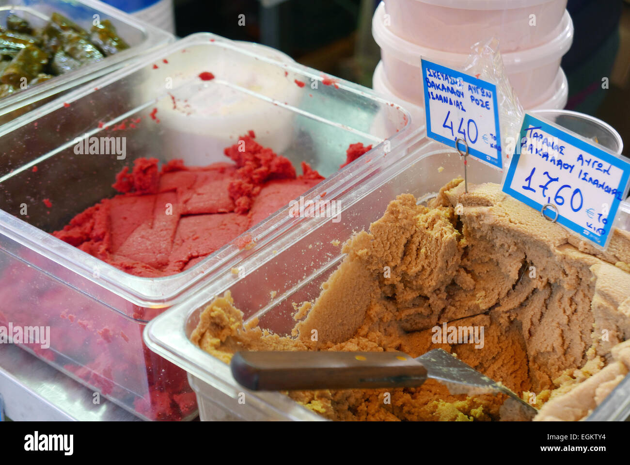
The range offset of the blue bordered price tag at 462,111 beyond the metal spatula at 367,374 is 12.2 cm.
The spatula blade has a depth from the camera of 59.3 cm.
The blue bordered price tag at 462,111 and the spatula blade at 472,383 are 19.9 cm apart.
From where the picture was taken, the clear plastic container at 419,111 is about 81.5 cm away.
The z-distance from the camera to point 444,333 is 68.2 cm.
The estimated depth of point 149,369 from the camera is 65.4 cm.
